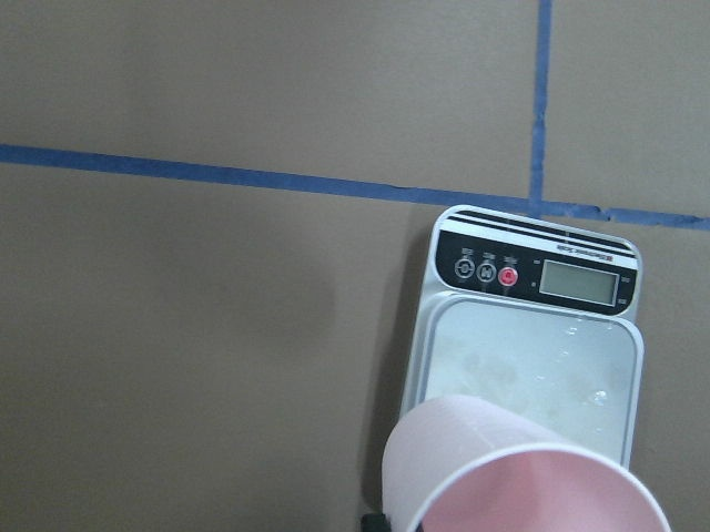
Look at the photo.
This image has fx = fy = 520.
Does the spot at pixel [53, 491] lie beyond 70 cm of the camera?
No
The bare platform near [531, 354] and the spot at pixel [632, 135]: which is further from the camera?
The spot at pixel [632, 135]
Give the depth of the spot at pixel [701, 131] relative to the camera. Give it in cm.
Approximately 37.4 cm
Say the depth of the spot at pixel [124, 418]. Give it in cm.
Approximately 29.4 cm
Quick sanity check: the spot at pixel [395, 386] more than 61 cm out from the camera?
No
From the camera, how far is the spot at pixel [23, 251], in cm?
Approximately 28.3 cm
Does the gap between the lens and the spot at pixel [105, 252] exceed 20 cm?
Yes
